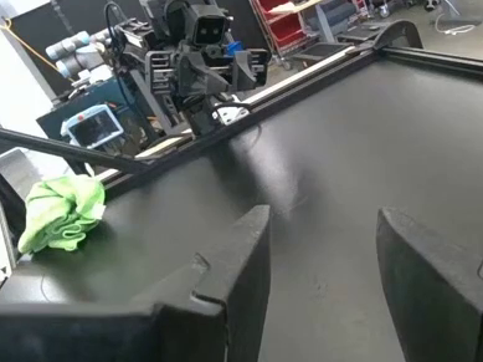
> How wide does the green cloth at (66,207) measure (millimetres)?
Looks like 112 millimetres.
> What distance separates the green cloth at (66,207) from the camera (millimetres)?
I'd estimate 614 millimetres.
